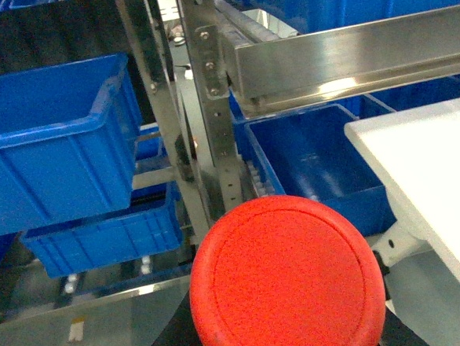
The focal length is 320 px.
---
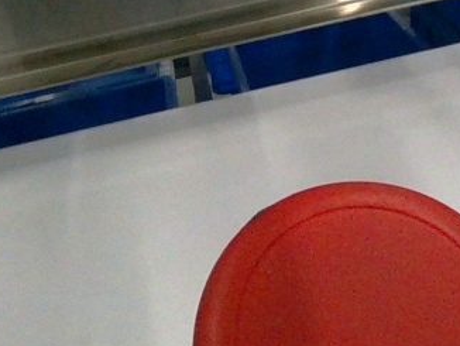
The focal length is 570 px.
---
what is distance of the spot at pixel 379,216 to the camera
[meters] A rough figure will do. That's 0.07 m.
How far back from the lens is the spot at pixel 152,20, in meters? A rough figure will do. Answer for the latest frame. Looks like 0.43 m.
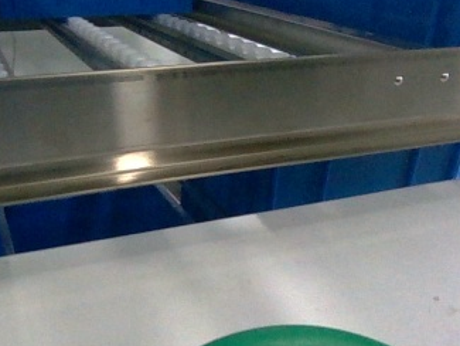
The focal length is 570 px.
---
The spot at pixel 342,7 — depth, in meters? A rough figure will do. Depth: 0.77 m.
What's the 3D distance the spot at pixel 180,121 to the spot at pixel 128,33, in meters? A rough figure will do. Around 0.52 m.
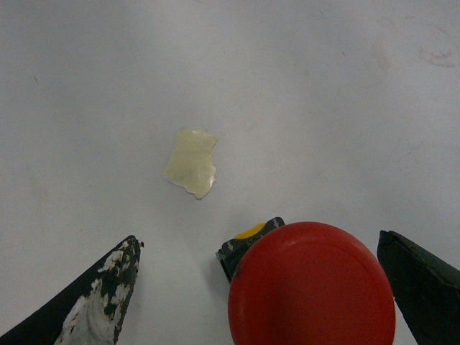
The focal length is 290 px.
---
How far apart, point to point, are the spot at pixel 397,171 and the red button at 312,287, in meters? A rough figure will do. Estimated: 0.11 m.
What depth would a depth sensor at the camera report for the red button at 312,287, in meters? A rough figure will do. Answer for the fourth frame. Depth: 0.06 m.
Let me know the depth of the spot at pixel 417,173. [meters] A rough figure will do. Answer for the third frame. Roughly 1.07 m.
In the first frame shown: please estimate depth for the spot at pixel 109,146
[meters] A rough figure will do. Around 0.47 m.
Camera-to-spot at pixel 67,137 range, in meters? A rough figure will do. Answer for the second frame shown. 0.53 m, roughly.
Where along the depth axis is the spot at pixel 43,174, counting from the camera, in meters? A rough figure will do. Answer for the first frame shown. Roughly 0.44 m from the viewpoint.
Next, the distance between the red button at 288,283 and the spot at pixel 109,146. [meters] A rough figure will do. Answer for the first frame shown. 0.45 m or so.
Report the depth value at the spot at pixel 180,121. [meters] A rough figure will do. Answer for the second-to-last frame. The depth is 0.48 m.
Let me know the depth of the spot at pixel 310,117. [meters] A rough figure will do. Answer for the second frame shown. Looks like 0.50 m.
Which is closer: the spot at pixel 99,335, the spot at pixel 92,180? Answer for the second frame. Closer: the spot at pixel 99,335
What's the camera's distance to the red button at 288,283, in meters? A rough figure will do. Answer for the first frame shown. 0.06 m from the camera.
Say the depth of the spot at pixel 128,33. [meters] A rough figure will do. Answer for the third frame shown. About 0.95 m.
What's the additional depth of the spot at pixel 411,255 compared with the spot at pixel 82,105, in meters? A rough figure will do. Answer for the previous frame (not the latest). It's 0.15 m deeper.
